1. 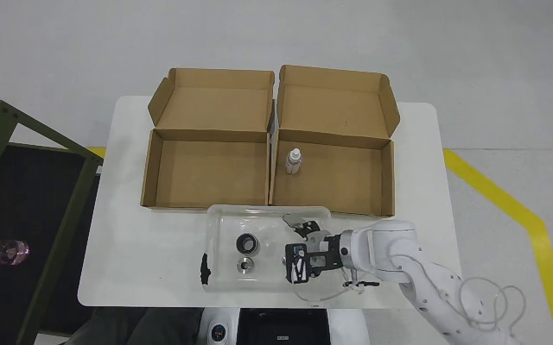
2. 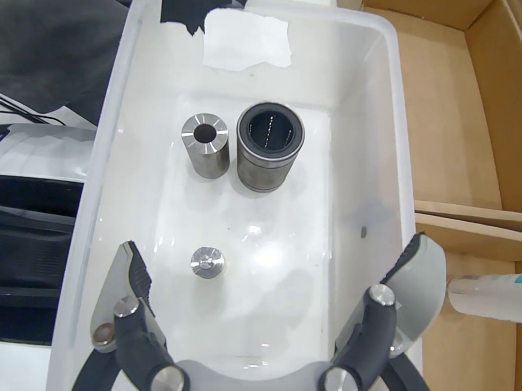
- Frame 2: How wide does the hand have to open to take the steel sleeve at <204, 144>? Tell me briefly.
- 0.036 metres or so.
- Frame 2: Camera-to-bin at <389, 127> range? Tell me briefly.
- 0.160 metres.
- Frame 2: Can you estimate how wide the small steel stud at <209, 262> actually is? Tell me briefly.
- Something like 0.025 metres.
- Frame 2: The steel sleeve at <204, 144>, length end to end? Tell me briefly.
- Somewhere around 0.057 metres.
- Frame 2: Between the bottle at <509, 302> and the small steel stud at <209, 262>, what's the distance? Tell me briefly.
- 0.242 metres or so.
